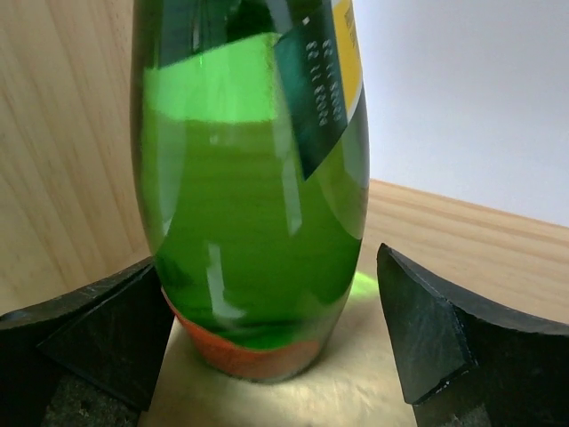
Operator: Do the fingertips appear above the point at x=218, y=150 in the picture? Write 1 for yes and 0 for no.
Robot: 0
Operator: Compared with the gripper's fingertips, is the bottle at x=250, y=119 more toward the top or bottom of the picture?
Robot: top
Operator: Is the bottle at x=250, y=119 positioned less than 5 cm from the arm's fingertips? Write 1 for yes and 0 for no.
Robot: 0
